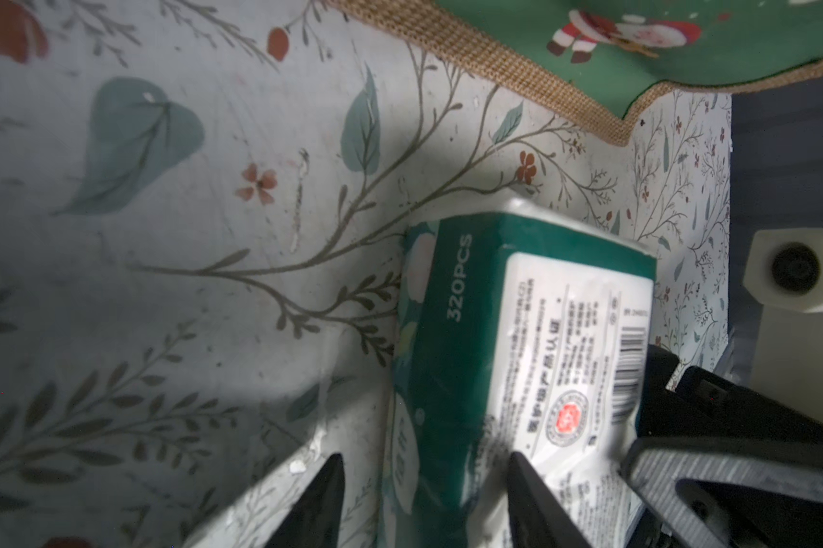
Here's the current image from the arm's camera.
1. Is the green-and-white pack less than 1 inch from where the fingers end?
no
